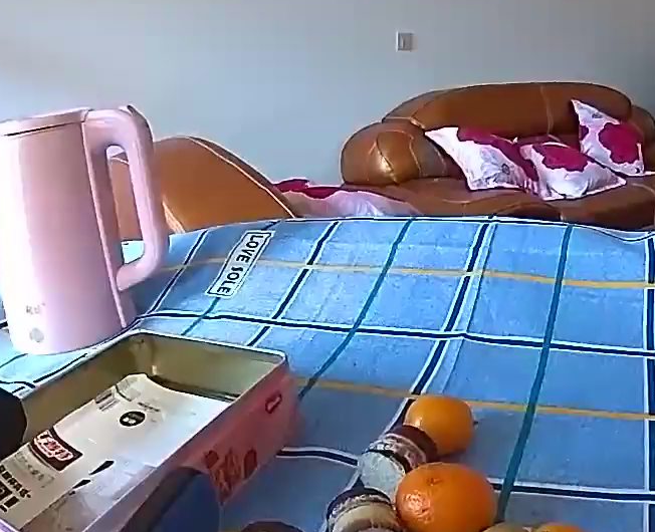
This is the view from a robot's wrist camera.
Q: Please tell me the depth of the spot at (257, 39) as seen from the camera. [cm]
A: approx. 254.2 cm
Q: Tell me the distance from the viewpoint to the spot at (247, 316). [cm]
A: approx. 54.8 cm
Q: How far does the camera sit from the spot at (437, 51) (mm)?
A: approx. 2981 mm
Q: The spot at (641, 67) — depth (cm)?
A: approx. 369.3 cm
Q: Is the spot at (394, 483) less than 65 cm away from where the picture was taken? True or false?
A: true
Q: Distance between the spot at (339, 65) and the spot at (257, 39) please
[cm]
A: approx. 42.2 cm
